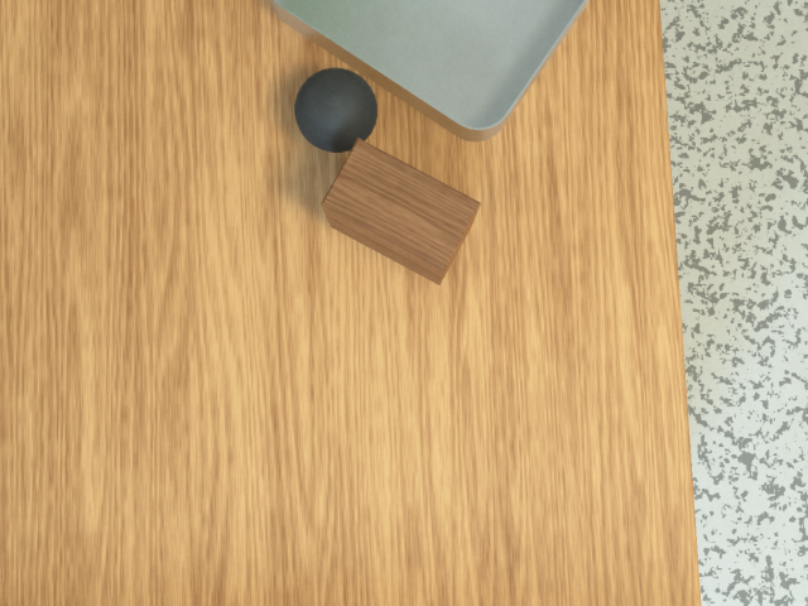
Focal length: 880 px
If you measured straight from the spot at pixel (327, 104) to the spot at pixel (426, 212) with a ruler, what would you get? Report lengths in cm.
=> 10.5 cm
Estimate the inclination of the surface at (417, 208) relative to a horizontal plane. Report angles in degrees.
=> 0 deg
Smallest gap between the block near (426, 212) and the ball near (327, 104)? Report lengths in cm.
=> 1.0 cm
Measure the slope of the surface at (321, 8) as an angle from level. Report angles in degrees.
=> 0 deg
